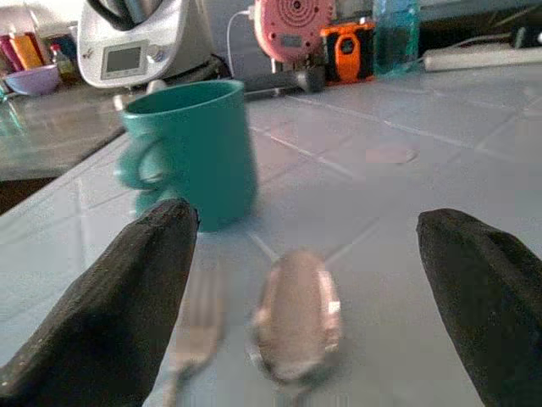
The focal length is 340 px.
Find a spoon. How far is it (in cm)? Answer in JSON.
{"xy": [296, 318], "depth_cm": 16.6}
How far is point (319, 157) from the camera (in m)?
0.333
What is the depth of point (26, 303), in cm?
21.1
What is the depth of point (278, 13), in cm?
56.6
